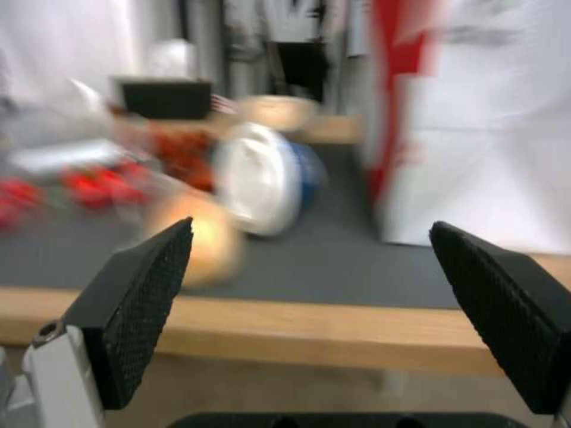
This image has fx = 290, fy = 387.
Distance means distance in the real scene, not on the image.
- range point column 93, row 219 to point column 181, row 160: 14cm
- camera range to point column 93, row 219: 35cm
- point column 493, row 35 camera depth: 25cm
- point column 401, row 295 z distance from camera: 25cm
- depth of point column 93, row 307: 7cm
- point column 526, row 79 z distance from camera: 26cm
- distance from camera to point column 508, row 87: 26cm
